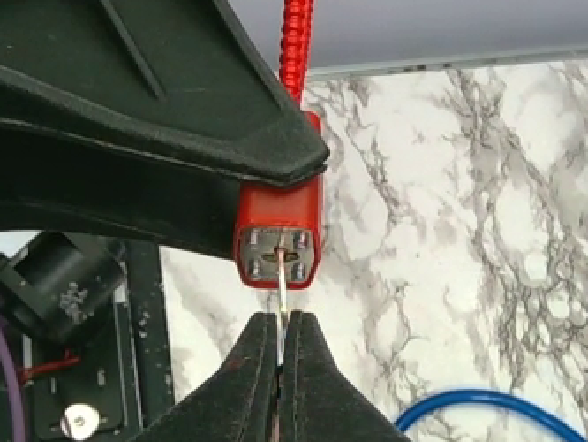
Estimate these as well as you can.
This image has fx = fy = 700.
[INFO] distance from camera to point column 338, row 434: 81mm
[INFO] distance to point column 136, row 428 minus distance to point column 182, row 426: 480mm
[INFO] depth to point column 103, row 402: 567mm
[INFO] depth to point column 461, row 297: 640mm
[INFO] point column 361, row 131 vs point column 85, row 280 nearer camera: Point column 85, row 280
